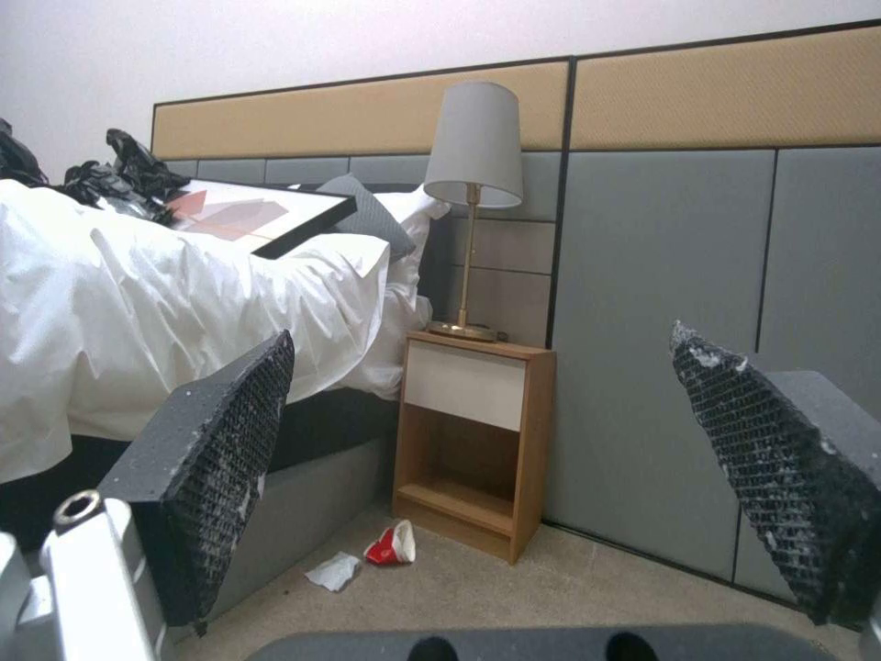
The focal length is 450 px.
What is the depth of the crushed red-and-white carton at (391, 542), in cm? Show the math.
Actual size: about 11.0 cm
Opposite edges: (373, 543), (414, 541)
Size in pixels = sqrt((414 - 373)^2 + (543 - 541)^2) = 41 px
Depth = focal length * actual size / size in pixels = 450 * 11.0 / 41 = 120.7 cm
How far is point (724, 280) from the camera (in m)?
1.24
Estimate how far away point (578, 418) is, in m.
1.43
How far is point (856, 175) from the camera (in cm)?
110.1
